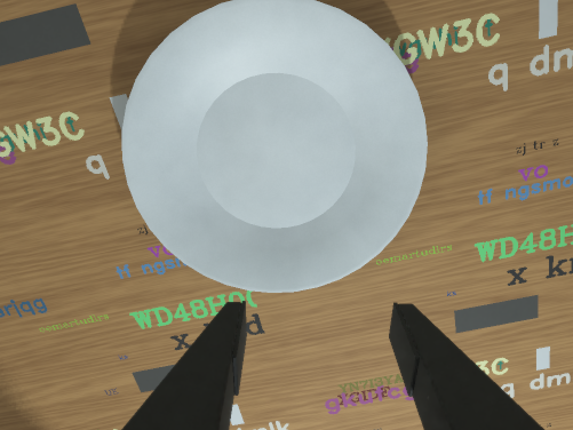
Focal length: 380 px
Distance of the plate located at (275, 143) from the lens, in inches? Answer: Around 9.0 in
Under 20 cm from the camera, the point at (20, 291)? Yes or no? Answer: No
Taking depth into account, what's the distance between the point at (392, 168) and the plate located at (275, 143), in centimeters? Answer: Around 7.2 cm
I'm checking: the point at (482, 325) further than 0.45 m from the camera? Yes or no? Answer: No
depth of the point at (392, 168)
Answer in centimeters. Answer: Around 22.5 cm
